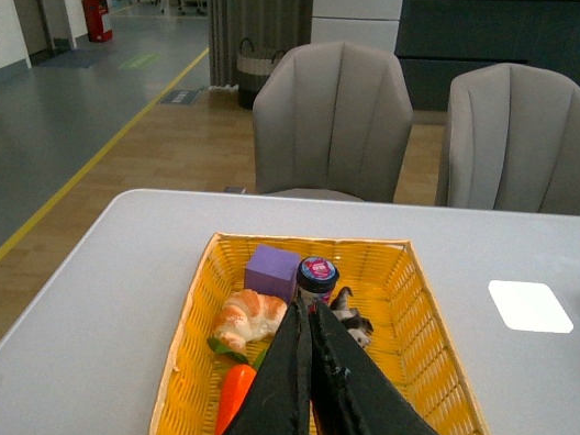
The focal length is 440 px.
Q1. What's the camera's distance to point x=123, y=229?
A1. Somewhere near 75.6 centimetres.

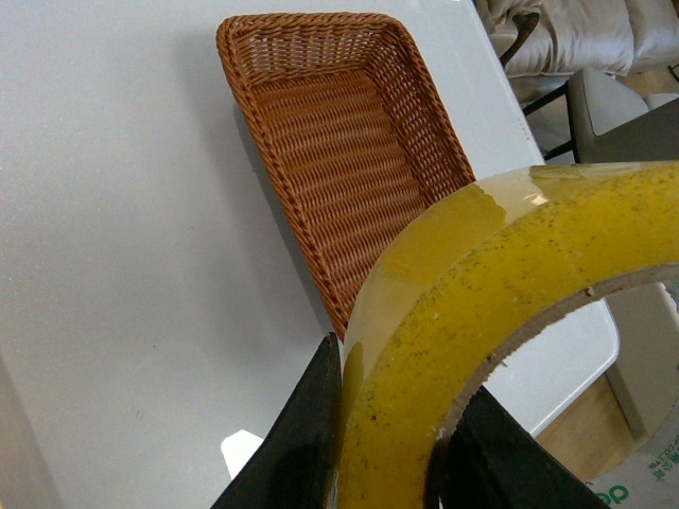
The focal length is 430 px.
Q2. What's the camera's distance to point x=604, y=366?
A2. Somewhere near 61.6 centimetres.

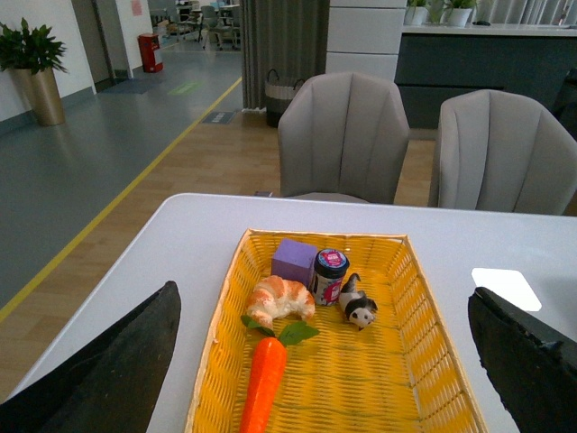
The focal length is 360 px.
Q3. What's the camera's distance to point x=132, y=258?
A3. Somewhere near 67.5 centimetres.

